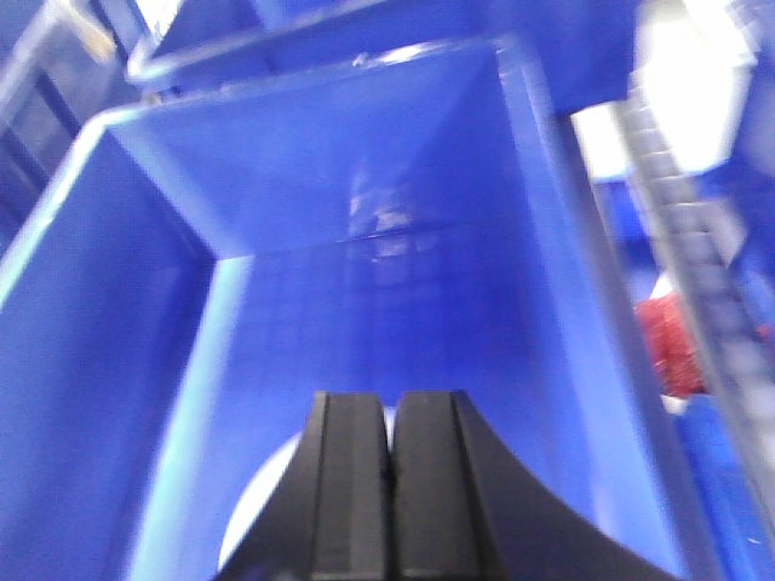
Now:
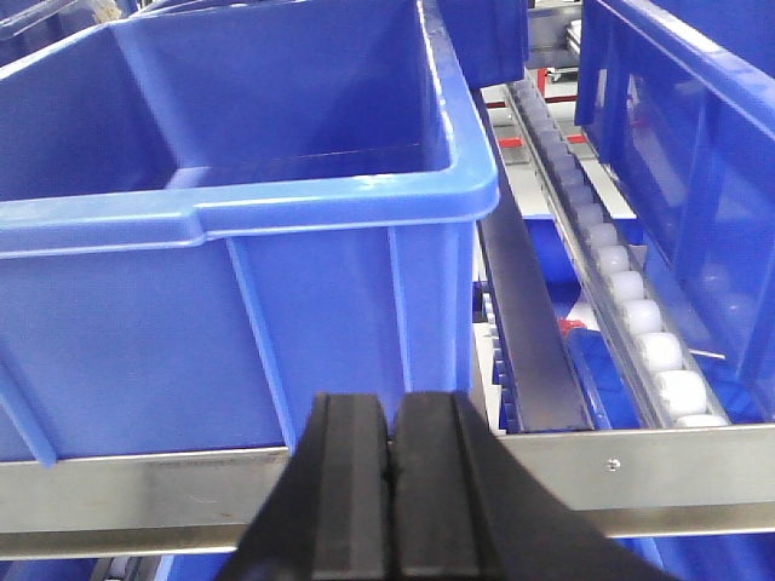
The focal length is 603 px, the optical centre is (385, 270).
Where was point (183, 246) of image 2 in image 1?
out of view
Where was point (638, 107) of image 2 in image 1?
out of view
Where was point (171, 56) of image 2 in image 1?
[192, 150]
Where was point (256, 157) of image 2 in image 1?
[306, 244]
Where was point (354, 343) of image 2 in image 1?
out of view
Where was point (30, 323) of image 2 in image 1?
out of view
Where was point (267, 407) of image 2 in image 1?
out of view
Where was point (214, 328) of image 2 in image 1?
out of view
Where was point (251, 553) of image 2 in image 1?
on the gripper
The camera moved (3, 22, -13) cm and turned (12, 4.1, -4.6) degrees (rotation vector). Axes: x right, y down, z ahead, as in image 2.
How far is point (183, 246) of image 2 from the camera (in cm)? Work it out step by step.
Same point in image 1: out of view, so can't triangulate
Depth by eye ≈ 23.8 cm
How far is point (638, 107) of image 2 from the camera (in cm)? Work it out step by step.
Same point in image 1: out of view, so can't triangulate
Depth by eye ≈ 48.9 cm
